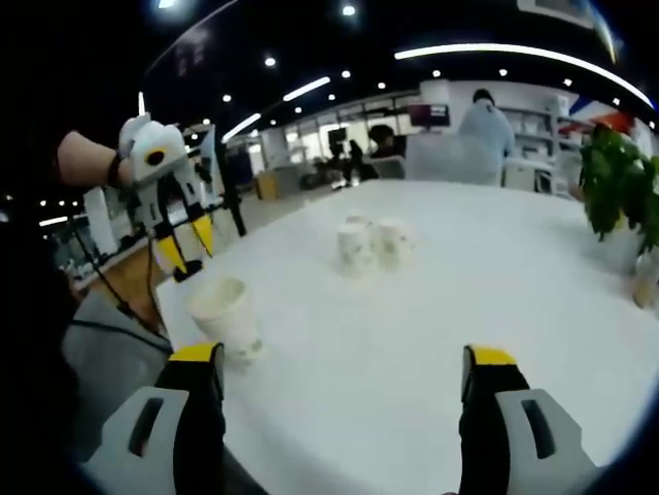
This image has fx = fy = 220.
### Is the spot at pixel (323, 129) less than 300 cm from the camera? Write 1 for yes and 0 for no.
0

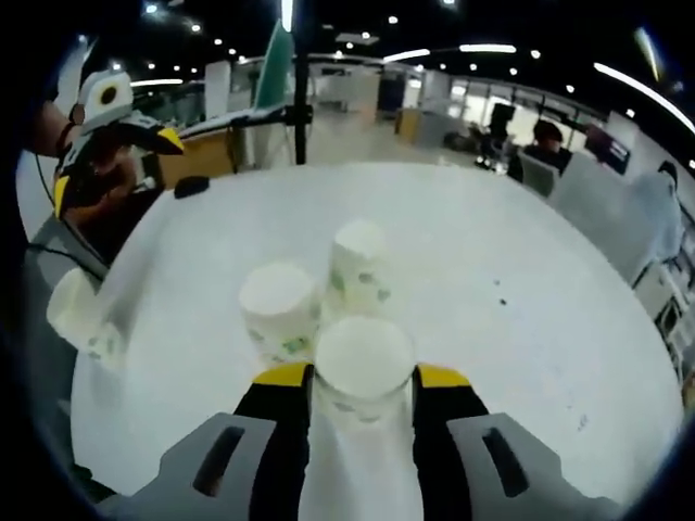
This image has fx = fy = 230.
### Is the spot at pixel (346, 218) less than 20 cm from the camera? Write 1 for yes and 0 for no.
0

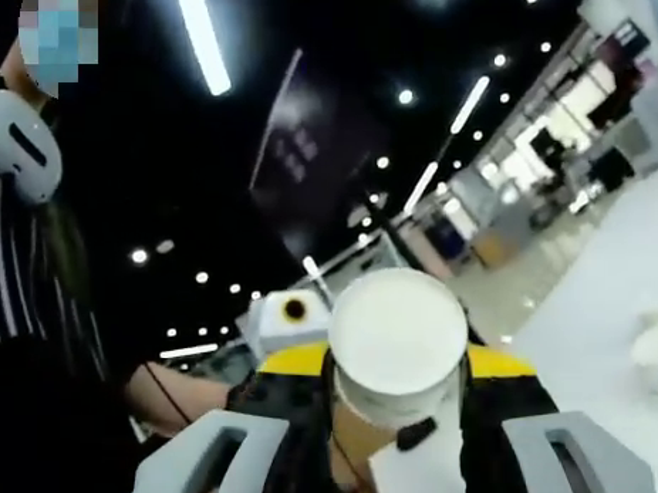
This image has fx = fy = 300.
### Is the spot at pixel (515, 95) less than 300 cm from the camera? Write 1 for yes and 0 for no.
0

